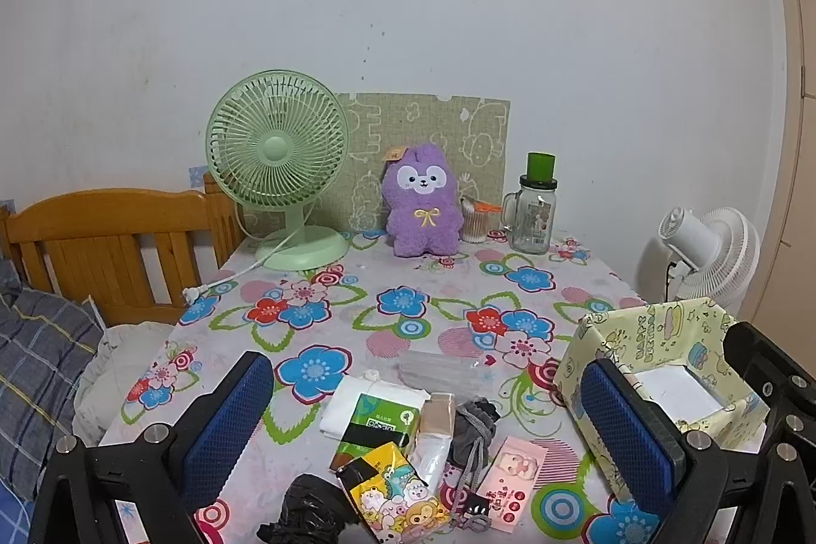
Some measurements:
Q1. Is the purple plush at pixel (421, 204) nearer to the camera than the pink card pack at pixel (509, 483), or the other way round?
A1. the pink card pack

Q2. Do you know how wide the purple plush at pixel (421, 204) is?
A2. approx. 5.2 inches

Q3. Do you think the wooden bed headboard at pixel (113, 244) or the yellow cartoon tissue pack at pixel (394, 498) is closer to the camera?
A3. the yellow cartoon tissue pack

Q4. Please report the distance between the lens and the black plastic bag at pixel (294, 537).
A4. approx. 7.1 inches

Q5. For my depth test, please say which of the green tissue pack at pixel (382, 422) and the cotton swab jar at pixel (476, 222) is the farther object.
A5. the cotton swab jar

